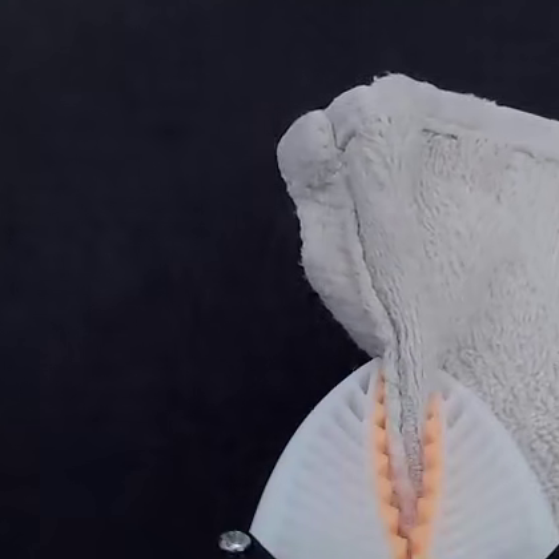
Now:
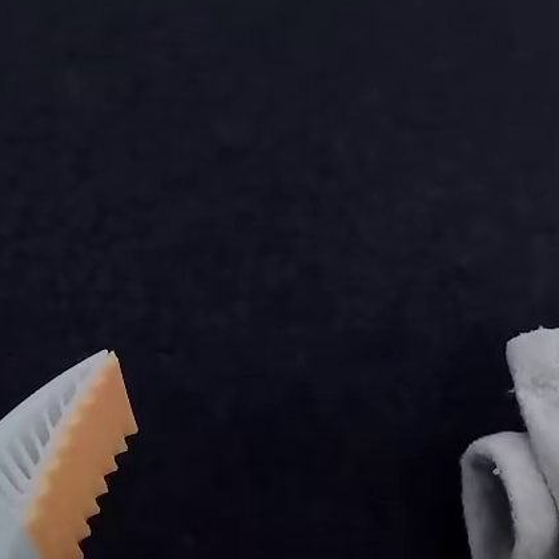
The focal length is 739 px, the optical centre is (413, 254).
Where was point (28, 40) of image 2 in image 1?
out of view
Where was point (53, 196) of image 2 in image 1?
out of view
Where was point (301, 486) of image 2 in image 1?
out of view
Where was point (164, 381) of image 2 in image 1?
out of view
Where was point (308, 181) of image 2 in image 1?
out of view
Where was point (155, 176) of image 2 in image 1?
out of view
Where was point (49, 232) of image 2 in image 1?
out of view
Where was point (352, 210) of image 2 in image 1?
out of view
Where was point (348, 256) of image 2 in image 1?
out of view
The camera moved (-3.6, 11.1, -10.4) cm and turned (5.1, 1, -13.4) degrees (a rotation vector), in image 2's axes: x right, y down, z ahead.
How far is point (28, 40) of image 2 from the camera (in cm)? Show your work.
Match in image 1: out of view, so can't triangulate
Estimated depth ≈ 22.2 cm
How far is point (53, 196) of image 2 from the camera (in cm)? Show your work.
Match in image 1: out of view, so can't triangulate
Estimated depth ≈ 19.8 cm
